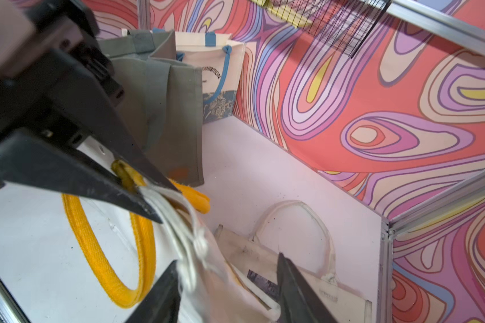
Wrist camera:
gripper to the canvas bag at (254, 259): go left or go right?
Right!

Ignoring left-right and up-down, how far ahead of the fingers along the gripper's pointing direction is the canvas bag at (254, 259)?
0.244m more.

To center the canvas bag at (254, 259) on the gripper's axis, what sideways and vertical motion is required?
It's 0.047m to the right and 0.309m down.

